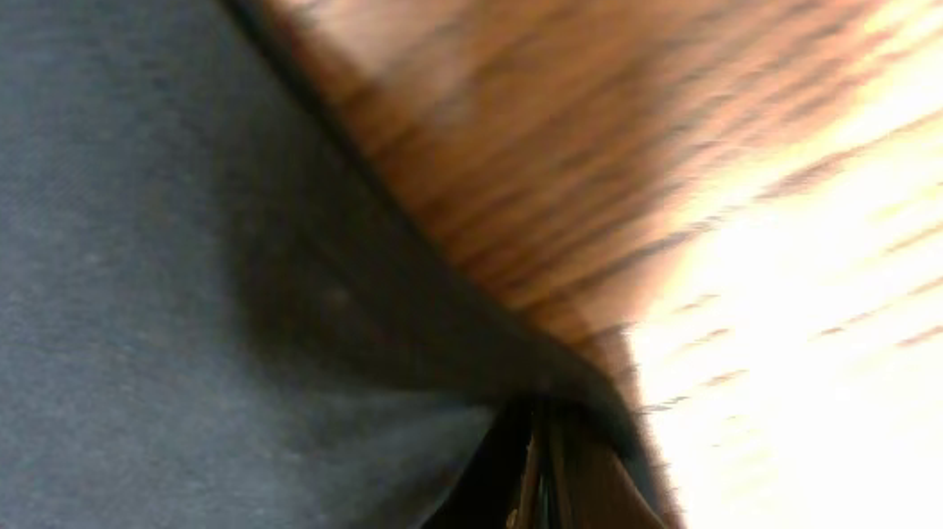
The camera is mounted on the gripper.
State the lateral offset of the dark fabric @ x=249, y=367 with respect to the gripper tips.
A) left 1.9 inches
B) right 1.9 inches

A

